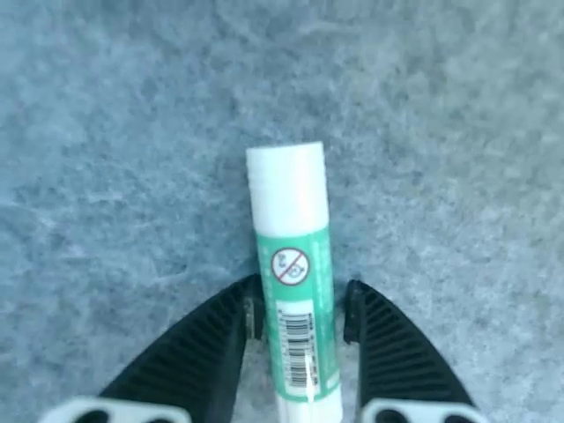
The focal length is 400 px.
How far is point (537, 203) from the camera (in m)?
0.113
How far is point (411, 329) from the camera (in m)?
0.099
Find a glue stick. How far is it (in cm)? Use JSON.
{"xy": [286, 175], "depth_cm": 9.8}
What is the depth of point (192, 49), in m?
0.104
